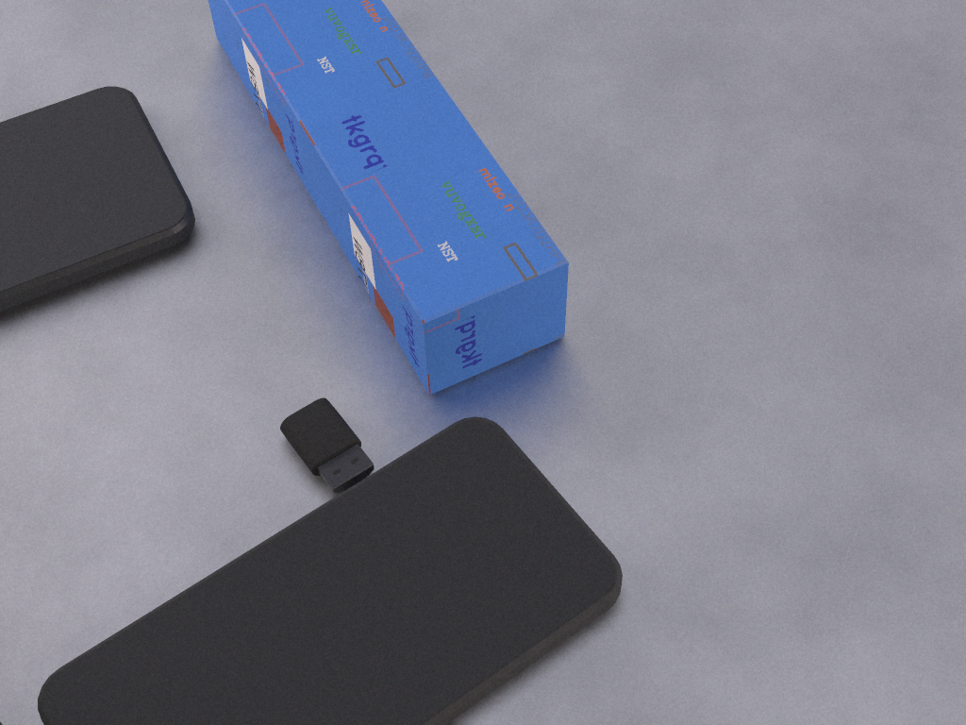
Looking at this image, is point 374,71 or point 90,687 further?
point 374,71

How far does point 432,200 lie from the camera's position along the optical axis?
1.373 feet

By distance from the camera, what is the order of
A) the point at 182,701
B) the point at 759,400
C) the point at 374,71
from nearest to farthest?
the point at 182,701
the point at 759,400
the point at 374,71

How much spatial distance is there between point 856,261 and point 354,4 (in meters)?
0.189

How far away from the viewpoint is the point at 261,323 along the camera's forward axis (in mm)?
441

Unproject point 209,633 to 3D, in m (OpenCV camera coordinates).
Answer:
(-0.073, 0.073, 0.371)

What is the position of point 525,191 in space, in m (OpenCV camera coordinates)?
(0.015, -0.058, 0.471)

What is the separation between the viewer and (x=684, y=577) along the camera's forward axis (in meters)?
0.388

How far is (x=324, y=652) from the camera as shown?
368mm

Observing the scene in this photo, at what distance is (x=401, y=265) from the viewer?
1.326 feet

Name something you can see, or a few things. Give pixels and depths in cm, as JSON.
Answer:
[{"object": "phone", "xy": [364, 604], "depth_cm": 37.5}]

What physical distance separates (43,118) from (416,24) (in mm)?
140

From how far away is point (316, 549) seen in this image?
1.264 ft

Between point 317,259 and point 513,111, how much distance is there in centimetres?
9.4

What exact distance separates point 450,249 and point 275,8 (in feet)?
0.402

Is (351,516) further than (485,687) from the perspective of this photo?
Yes

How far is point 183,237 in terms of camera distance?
0.458m

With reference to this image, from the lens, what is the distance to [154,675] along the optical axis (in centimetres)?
36.5
